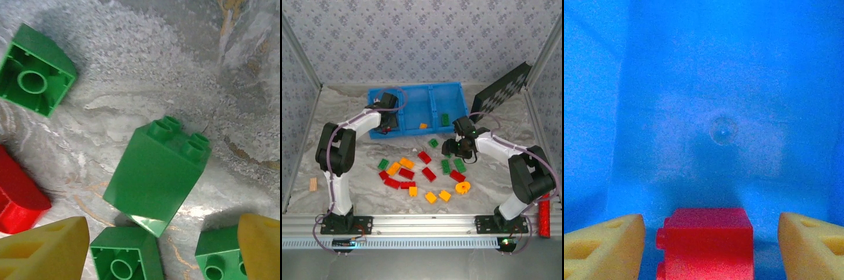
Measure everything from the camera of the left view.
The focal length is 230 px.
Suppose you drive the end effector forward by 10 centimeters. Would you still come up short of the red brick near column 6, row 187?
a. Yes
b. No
b
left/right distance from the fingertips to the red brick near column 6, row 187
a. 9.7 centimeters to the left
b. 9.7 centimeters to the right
a
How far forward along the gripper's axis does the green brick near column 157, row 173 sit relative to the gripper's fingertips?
0.7 centimeters
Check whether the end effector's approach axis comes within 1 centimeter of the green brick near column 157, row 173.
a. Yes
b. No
b
